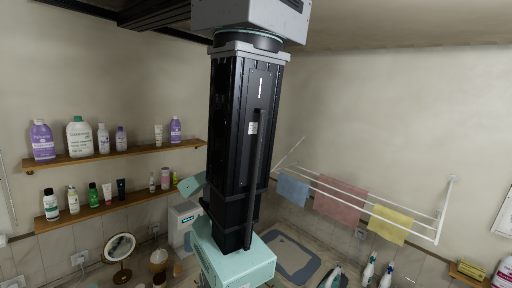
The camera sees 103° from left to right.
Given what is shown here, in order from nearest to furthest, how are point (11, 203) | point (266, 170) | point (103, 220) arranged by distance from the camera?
1. point (266, 170)
2. point (11, 203)
3. point (103, 220)

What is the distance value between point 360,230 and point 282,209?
2.464ft

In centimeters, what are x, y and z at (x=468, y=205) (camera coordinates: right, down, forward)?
(121.3, 35.1, 117.6)

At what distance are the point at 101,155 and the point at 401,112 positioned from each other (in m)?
1.85

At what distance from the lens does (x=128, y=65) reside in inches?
49.42

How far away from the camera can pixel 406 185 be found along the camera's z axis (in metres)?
1.37

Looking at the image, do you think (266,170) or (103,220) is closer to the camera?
(266,170)

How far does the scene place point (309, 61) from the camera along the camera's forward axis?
172.4 cm

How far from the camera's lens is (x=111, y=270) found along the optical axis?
4.619ft

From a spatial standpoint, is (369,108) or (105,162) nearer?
(105,162)

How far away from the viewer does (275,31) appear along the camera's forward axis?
18.54 inches

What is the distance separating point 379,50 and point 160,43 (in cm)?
145.3

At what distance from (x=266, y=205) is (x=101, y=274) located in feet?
4.82

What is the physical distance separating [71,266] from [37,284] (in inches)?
6.11

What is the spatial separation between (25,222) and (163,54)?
4.013 feet

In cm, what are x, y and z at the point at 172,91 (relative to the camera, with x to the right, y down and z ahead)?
(-60.4, -38.0, 149.0)

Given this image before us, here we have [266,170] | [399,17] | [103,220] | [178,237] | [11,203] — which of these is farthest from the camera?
[178,237]

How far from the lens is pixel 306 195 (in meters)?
1.42

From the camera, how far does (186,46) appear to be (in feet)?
4.85

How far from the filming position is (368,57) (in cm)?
142.6

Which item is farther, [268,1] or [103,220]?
[103,220]

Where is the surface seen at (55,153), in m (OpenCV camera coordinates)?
(-1.030, 0.049, 1.058)

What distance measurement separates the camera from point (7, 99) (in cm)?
95.0
